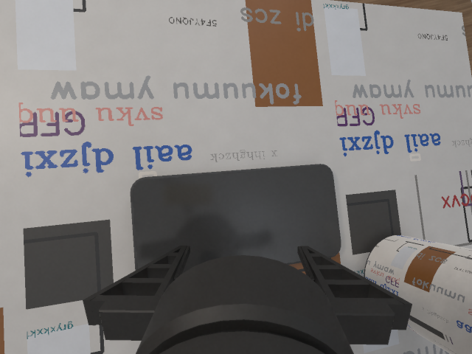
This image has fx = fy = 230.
**How far to go forward till I'm level with the phone at 236,214? A rough figure will do.**
about 0.03 m

**If I want the fingers aimed exactly at the phone at 236,214, how do I shift them without going forward? A rough figure will do.**
left 0.01 m and up 0.01 m

**In which lateral direction, left or right, does the surface at 442,105 sit relative to the gripper?**
right

**Give the fingertip-relative position of the surface at 51,228, gripper frame. A rough figure will do.**
left 0.12 m, up 0.01 m and forward 0.01 m

**What advance is still needed to bring the fingertips level with the surface at 442,105? A rough figure will do.**
about 0.11 m

**How far in front of the tool tip does the surface at 459,105 sit along the gripper's axis, ignoring sideways offset? A rough figure will do.**
about 0.12 m

**Left or right: which way must the jaws travel to line up with the surface at 459,105?**
right

